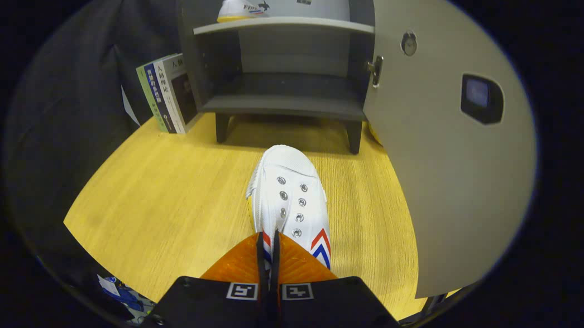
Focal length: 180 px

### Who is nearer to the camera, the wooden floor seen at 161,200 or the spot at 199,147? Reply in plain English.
The wooden floor seen at 161,200 is closer to the camera.

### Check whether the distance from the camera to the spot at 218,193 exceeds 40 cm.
No

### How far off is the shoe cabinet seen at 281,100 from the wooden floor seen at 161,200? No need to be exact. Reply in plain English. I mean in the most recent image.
My estimate is 35 cm.

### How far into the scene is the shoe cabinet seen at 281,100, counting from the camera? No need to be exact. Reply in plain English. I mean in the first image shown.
37 cm from the camera.

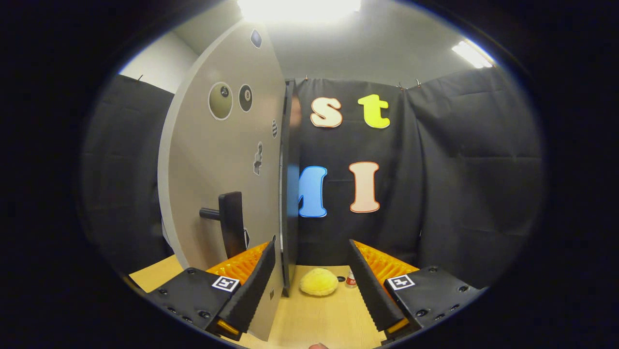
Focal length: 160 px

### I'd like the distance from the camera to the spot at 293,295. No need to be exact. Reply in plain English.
Looks like 57 cm.

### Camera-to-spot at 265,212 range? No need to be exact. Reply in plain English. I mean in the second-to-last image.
The depth is 15 cm.

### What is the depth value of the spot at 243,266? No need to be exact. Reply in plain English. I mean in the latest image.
Approximately 9 cm.

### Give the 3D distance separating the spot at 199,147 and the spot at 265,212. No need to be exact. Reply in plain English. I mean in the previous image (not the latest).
Just about 36 cm.

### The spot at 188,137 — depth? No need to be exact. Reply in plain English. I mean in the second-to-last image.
45 cm or so.

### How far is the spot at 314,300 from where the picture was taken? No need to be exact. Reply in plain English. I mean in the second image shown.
The camera is 54 cm from the spot at 314,300.

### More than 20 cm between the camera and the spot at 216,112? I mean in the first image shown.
Yes

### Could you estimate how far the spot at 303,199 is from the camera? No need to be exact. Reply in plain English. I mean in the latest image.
94 cm or so.

